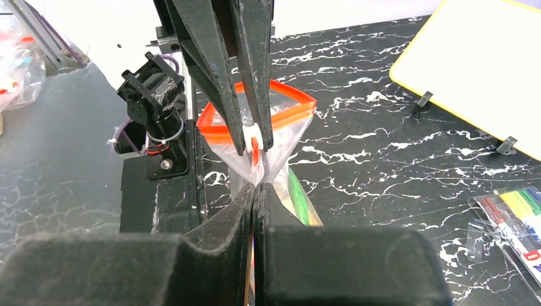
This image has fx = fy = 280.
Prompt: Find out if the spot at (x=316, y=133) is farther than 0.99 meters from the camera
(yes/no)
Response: No

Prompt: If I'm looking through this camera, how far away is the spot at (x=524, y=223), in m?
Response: Approximately 0.378 meters

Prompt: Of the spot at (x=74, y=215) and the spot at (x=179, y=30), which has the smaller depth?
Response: The spot at (x=179, y=30)

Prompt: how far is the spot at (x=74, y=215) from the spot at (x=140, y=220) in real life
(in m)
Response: Approximately 0.108 meters

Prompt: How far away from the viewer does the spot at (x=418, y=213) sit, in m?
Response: Approximately 0.408 meters

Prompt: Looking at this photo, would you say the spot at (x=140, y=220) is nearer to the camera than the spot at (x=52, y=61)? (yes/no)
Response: Yes

